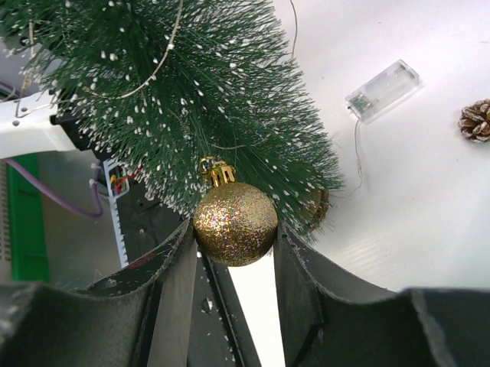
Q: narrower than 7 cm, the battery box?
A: yes
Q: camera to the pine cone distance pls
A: about 29 cm
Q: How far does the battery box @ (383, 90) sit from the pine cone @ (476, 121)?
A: about 11 cm
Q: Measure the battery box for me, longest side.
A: about 8 cm
